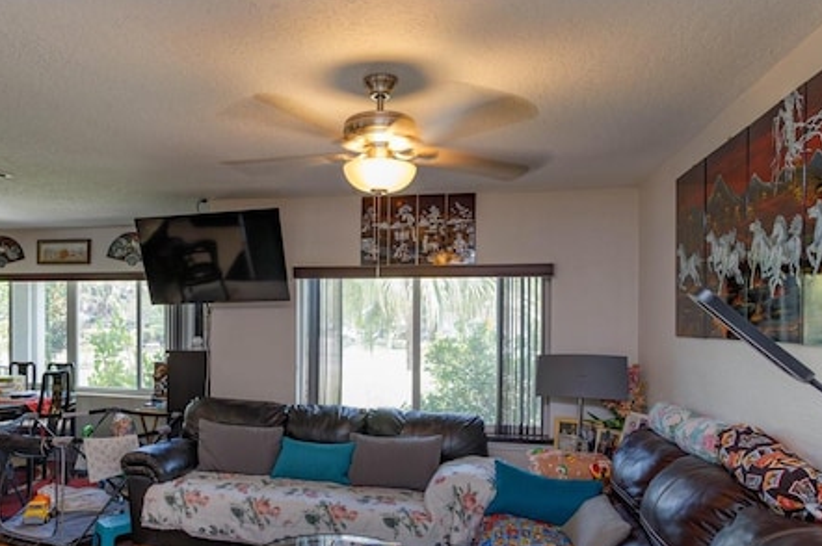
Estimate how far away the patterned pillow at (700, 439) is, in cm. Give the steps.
Edges: (674, 432), (718, 441)
Actual size ≈ 18.5 cm
Apparent size = sqrt((718 - 674)^2 + (441 - 432)^2) = 45 px
Focal length ≈ 620 px
Depth = focal length * actual size / apparent size = 620 * 18.5 / 45 = 254.9 cm
